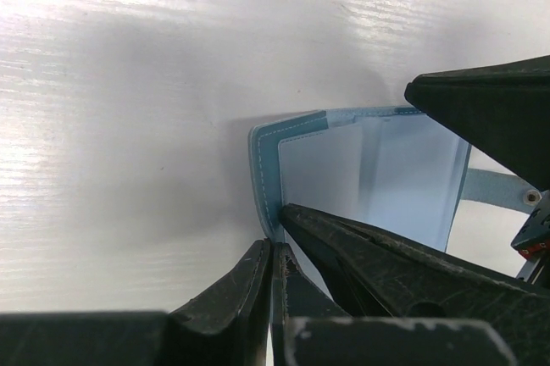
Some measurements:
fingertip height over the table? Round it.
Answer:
The tool tip's height over the table is 4 cm.
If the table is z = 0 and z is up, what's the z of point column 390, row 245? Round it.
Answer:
Point column 390, row 245 is 9 cm above the table.
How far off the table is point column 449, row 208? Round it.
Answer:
Point column 449, row 208 is 0 cm above the table.
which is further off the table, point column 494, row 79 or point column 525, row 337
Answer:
Of point column 494, row 79 and point column 525, row 337, point column 525, row 337 is higher.
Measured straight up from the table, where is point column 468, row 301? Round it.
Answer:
Point column 468, row 301 is 12 cm above the table.
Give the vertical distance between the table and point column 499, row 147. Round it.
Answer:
Relative to the table, the height of point column 499, row 147 is 5 cm.
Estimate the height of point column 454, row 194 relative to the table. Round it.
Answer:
Relative to the table, the height of point column 454, row 194 is 0 cm.
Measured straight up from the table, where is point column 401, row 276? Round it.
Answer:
Point column 401, row 276 is 10 cm above the table.
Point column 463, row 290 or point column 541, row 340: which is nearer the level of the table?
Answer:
Of point column 463, row 290 and point column 541, row 340, point column 463, row 290 is lower.
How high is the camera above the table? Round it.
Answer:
The camera is 16 cm above the table.
